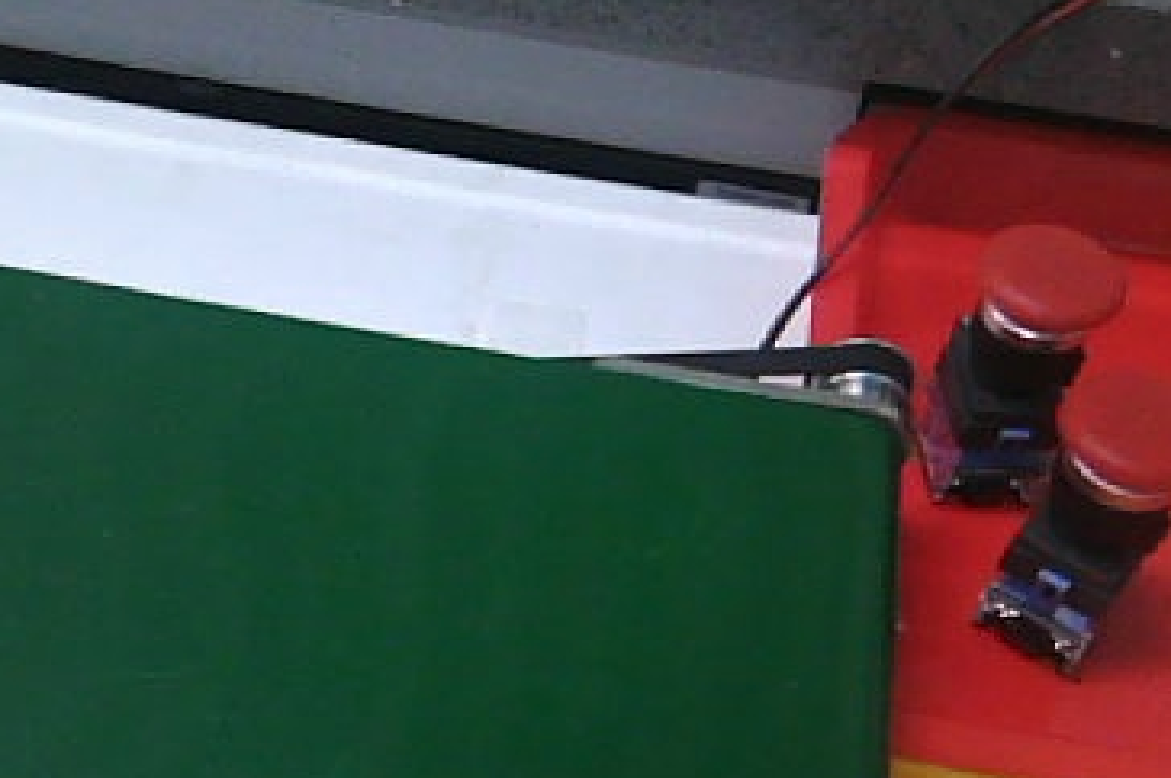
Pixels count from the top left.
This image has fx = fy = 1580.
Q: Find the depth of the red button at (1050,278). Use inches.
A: 16.1 inches.
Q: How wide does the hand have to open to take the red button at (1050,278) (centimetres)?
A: 3.5 centimetres.
